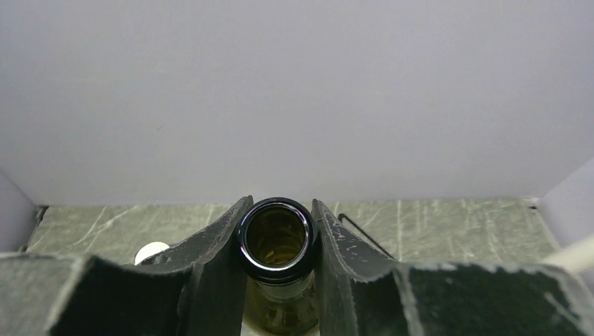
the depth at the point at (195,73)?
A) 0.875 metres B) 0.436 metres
B) 0.436 metres

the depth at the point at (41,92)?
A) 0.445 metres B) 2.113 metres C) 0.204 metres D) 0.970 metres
A) 0.445 metres

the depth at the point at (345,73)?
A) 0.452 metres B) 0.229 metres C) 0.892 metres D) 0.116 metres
A) 0.452 metres

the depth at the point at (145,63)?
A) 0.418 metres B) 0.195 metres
A) 0.418 metres

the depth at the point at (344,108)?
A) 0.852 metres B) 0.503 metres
B) 0.503 metres

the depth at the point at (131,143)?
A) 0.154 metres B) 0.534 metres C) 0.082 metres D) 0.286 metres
B) 0.534 metres

